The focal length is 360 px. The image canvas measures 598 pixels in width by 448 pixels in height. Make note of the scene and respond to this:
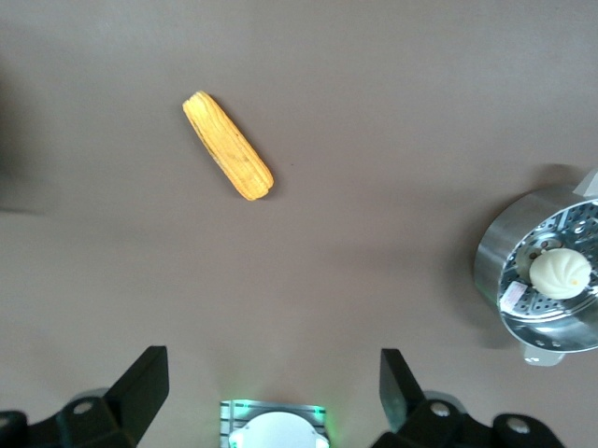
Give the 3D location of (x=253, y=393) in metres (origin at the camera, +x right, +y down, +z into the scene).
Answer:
(-0.086, 0.303, 0.649)

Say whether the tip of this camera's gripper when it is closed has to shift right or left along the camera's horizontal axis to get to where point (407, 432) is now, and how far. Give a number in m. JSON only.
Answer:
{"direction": "right", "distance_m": 0.039}

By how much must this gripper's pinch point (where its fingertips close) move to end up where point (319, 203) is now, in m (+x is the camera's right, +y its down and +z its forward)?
(0.037, -0.093, 0.366)

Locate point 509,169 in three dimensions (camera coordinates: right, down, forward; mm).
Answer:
(298, -80, 513)

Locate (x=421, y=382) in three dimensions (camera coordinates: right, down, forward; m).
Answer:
(0.215, 0.281, 0.643)

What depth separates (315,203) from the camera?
0.530m

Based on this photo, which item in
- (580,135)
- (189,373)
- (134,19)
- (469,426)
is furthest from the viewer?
(189,373)

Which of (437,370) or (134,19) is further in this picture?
(437,370)

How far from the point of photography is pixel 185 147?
1.646 feet

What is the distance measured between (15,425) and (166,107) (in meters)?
0.453

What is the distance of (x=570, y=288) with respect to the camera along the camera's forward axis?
1.705 feet

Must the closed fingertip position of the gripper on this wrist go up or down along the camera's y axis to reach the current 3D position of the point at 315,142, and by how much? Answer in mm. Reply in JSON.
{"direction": "up", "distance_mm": 175}

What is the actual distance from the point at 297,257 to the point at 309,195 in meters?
0.100

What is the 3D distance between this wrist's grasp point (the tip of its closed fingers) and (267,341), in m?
0.469

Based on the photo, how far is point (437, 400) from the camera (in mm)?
108

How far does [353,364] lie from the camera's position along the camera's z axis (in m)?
0.628

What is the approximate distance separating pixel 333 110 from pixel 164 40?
23.3 centimetres

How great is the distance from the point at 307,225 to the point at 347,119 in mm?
161

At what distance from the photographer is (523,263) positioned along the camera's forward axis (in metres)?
0.564

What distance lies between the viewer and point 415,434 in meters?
0.092

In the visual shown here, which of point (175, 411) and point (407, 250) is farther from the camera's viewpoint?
point (175, 411)

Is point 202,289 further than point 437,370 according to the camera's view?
No

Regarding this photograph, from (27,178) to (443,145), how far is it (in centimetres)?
59.3

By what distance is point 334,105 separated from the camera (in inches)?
19.04

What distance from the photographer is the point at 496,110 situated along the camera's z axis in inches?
19.13

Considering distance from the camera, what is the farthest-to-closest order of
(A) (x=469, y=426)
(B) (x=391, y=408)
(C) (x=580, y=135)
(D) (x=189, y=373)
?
(D) (x=189, y=373), (C) (x=580, y=135), (B) (x=391, y=408), (A) (x=469, y=426)

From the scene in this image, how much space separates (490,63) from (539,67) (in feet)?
0.216
